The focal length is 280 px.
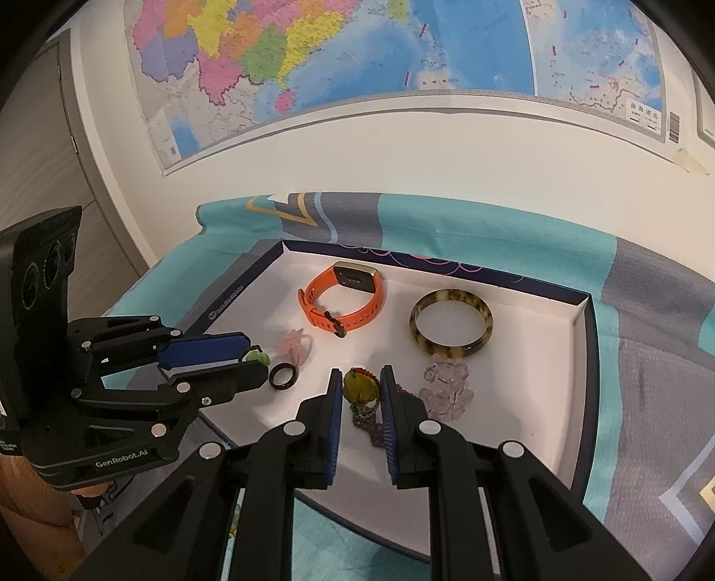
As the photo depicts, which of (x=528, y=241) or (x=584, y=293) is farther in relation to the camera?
(x=528, y=241)

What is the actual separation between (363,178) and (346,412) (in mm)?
253

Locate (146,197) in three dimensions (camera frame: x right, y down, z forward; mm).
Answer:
(-760, -400, 700)

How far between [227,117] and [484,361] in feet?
1.517

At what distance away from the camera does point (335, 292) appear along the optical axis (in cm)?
24.8

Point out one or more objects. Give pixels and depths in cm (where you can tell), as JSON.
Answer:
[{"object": "clear crystal bracelet", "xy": [447, 393]}, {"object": "green pendant", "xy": [257, 356], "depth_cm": 15.0}, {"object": "round amber pendant", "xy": [360, 389], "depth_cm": 11.8}]

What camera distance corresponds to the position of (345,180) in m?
0.307

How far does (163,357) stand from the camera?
0.132m

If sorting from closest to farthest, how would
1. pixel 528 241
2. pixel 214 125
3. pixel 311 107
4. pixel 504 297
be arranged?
1. pixel 504 297
2. pixel 528 241
3. pixel 311 107
4. pixel 214 125

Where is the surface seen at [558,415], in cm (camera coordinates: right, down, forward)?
(12.3, 6.6, 12.7)

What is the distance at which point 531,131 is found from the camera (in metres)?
0.164

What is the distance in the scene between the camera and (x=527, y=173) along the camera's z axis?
7.59 inches

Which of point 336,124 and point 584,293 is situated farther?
point 336,124

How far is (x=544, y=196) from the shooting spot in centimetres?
19.7

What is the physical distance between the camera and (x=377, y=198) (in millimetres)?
287

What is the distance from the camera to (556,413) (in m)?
0.129

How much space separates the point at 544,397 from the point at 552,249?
14.5 centimetres

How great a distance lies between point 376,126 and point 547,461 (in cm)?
31.8
